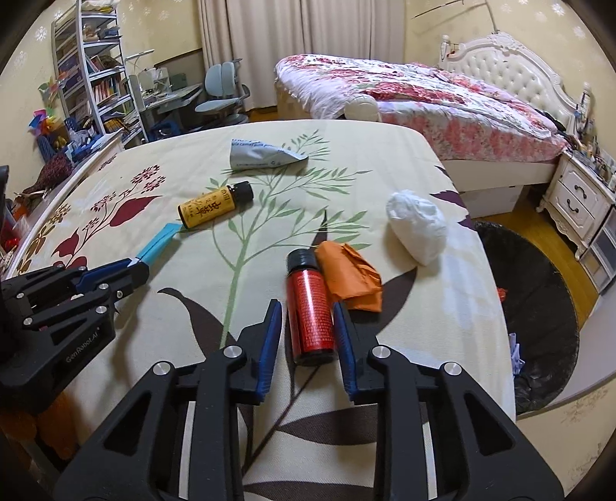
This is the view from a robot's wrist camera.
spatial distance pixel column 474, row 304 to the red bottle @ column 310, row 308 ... 12.4cm.
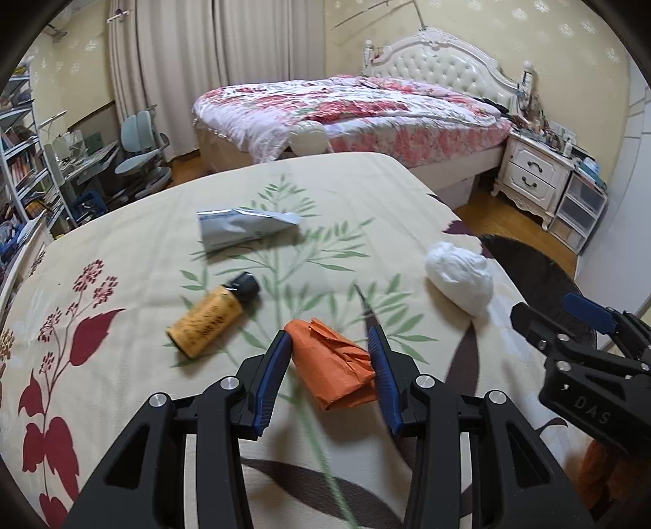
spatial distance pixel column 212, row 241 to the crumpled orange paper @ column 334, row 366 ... 15.2cm.
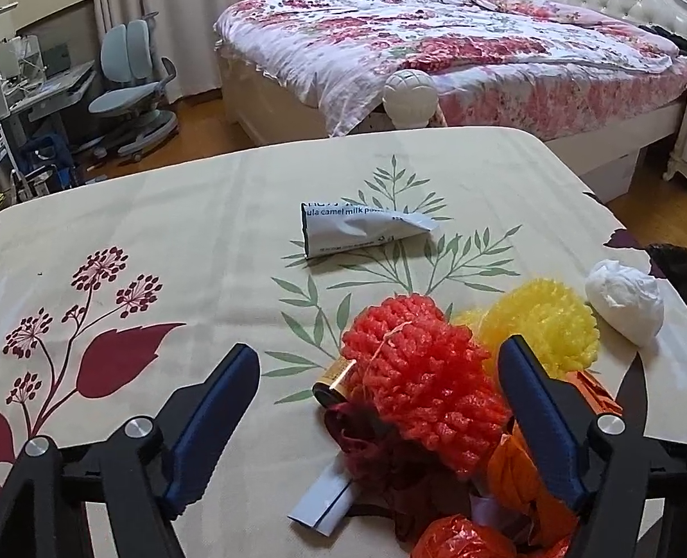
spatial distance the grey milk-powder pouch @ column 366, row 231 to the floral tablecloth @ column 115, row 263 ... 21.0cm.
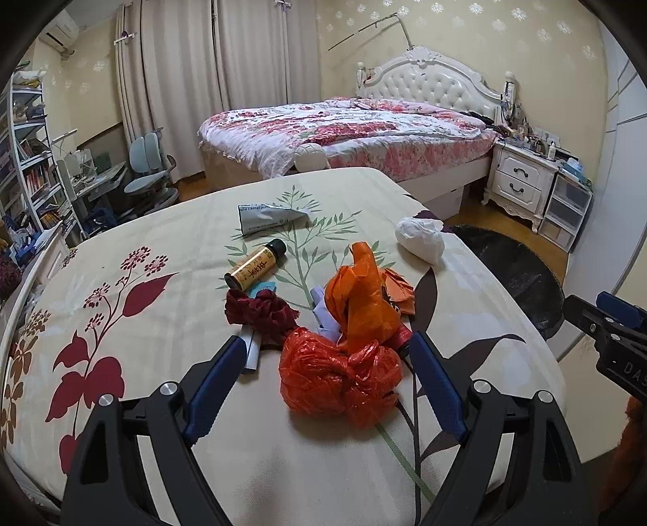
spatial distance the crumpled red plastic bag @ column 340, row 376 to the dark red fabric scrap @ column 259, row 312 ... 7.8cm.
